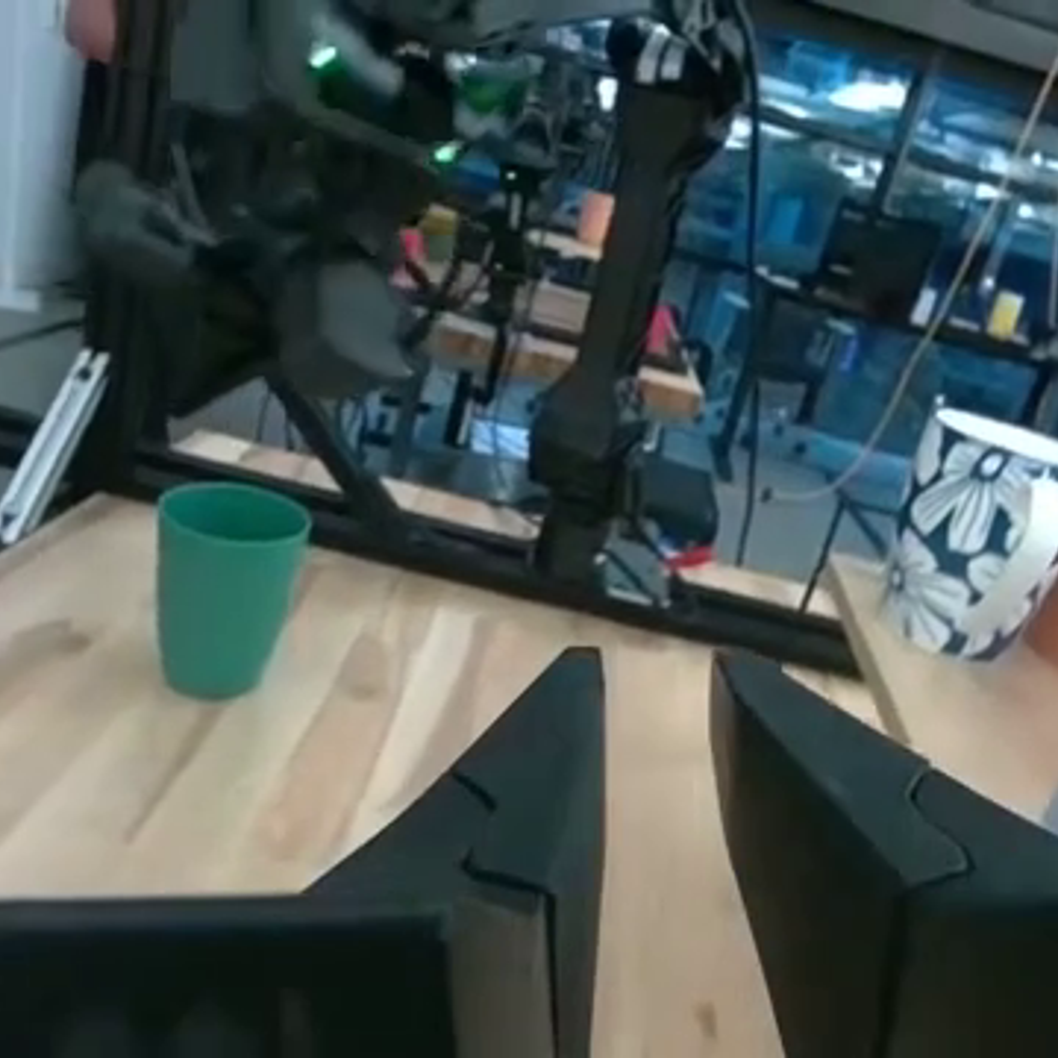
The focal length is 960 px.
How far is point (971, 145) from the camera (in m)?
4.669
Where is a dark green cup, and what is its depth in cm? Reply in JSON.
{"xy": [224, 574], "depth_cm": 48.3}
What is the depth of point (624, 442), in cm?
71.1
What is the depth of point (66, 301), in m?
3.994
